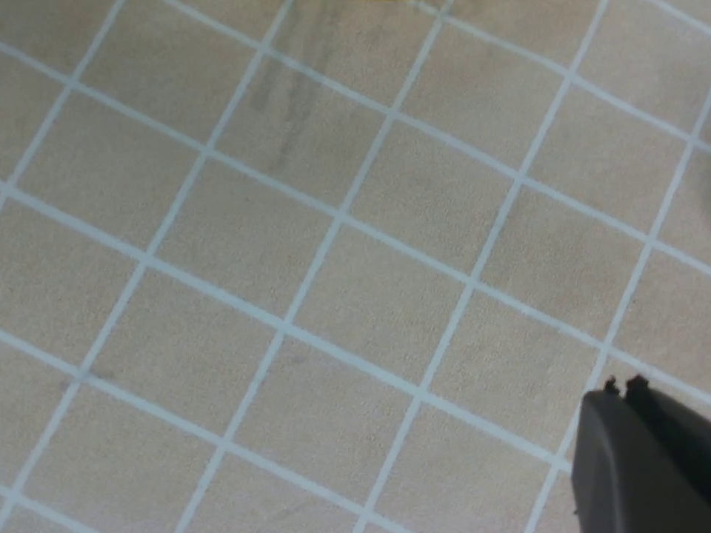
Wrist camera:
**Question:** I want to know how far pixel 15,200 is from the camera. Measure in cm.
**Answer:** 21.7 centimetres.

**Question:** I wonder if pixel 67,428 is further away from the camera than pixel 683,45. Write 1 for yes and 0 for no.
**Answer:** 0

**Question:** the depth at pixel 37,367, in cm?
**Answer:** 20.8 centimetres.

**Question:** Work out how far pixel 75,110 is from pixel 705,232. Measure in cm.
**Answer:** 21.6 centimetres.

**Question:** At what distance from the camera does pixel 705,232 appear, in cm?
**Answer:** 23.2 centimetres.

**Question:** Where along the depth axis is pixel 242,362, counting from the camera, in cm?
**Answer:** 21.3 centimetres.

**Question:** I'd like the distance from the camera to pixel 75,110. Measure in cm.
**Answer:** 22.3 centimetres.

